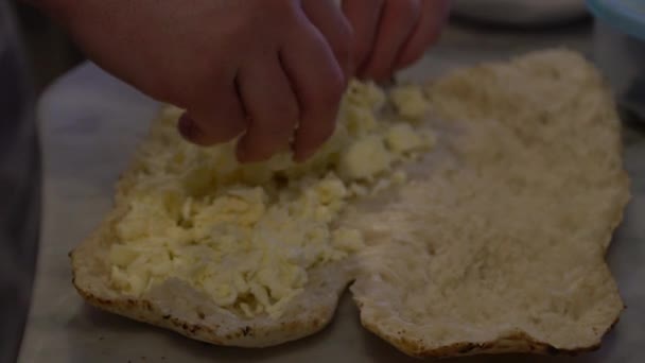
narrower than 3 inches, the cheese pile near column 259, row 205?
no
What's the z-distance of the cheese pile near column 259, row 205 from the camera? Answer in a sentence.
It's 23.7 inches away.
